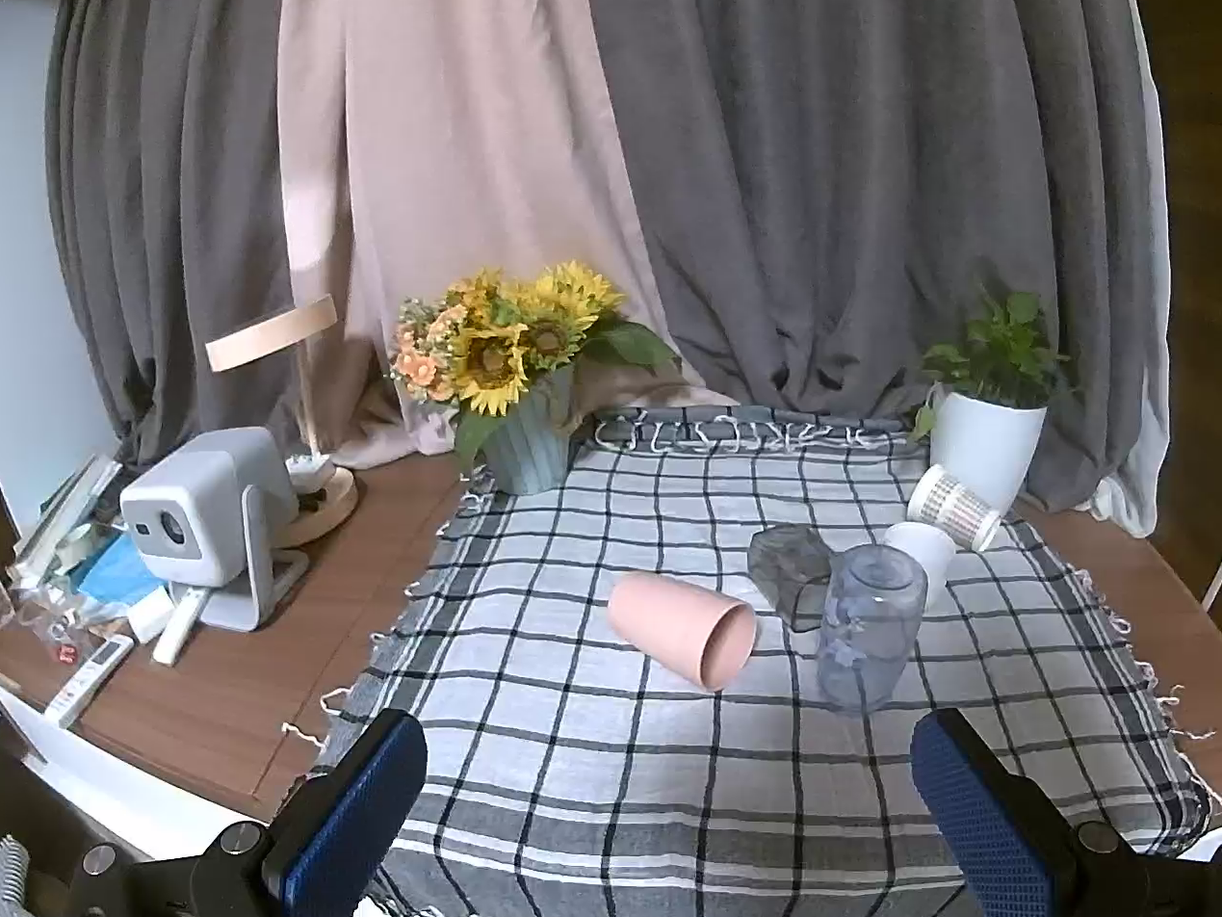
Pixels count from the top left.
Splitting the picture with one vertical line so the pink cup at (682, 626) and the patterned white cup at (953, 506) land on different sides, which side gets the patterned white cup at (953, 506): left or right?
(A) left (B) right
B

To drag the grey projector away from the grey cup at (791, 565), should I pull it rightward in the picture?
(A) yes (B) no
B

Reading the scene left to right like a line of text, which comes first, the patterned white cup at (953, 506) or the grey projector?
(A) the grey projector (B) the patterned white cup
A

